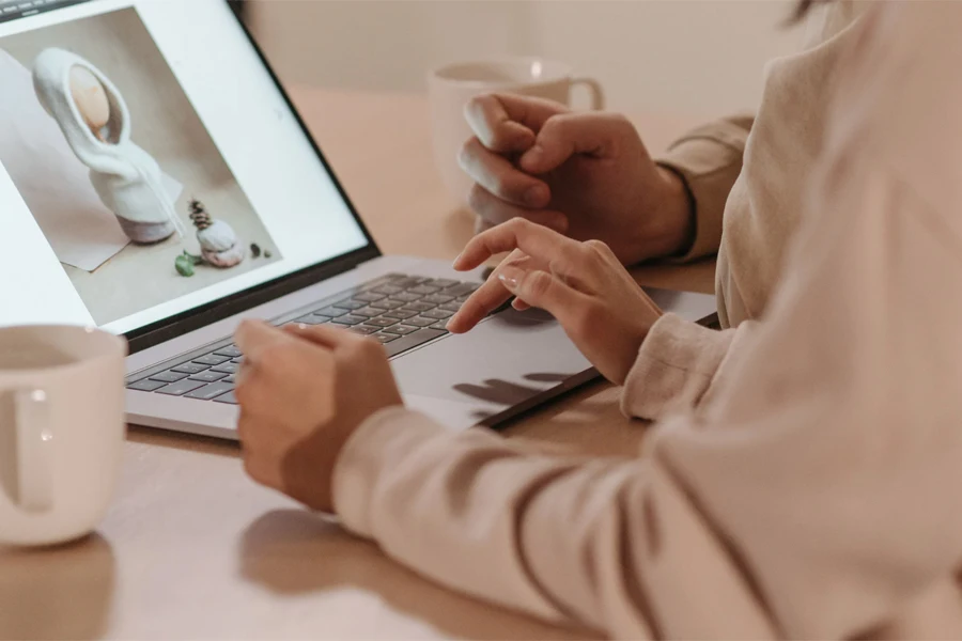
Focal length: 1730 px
Question: between the white ceramic mug seen at x=490, y=81 and the laptop keyboard seen at x=352, y=309 which is further from camera
Answer: the white ceramic mug

Question: How long do you think the laptop keyboard seen at x=352, y=309 is?
Answer: 23.1 cm

Question: The white ceramic mug seen at x=490, y=81 width?
Answer: 9.9 cm

Question: Where along the depth axis is the laptop key seen at x=412, y=341, counting from the camera?
Answer: 107.3 cm

